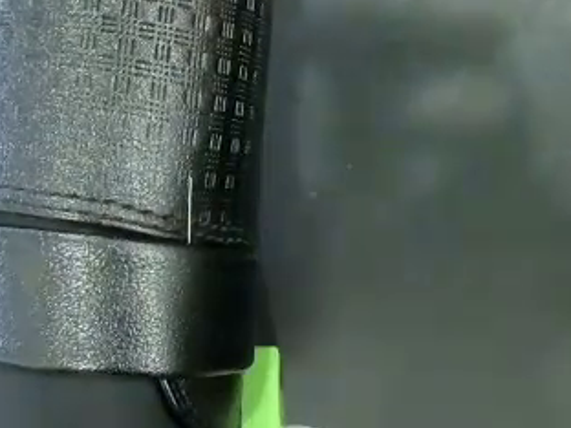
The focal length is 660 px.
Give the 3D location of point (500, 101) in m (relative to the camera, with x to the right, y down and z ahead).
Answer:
(0.067, -0.035, 0.197)

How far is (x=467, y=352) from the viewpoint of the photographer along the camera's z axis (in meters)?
0.227

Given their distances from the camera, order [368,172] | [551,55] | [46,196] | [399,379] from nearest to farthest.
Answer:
[46,196], [551,55], [368,172], [399,379]

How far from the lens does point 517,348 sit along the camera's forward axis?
22.3 cm

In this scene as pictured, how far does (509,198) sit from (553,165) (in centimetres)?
1.8

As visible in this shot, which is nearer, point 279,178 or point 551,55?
point 551,55

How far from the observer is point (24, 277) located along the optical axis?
3.38 inches

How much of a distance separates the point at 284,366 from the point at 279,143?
8.4 cm

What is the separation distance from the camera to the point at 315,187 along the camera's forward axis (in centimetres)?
21.8

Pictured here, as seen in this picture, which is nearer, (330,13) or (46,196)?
(46,196)

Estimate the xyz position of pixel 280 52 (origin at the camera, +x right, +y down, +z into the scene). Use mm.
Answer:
(-1, -51, 205)

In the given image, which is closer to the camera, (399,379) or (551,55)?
(551,55)

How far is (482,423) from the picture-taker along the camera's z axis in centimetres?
23.6

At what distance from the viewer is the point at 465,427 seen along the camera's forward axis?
0.238m

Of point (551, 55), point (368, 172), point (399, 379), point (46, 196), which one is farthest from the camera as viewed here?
point (399, 379)

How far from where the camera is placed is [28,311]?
86 millimetres

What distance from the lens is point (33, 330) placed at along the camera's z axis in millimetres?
86

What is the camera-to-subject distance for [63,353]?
0.087 metres

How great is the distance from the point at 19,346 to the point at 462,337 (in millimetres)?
173

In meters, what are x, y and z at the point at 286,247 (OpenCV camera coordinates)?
(0.000, 0.012, 0.227)

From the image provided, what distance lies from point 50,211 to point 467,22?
148 mm

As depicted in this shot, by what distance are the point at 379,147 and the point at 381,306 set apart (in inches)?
2.21
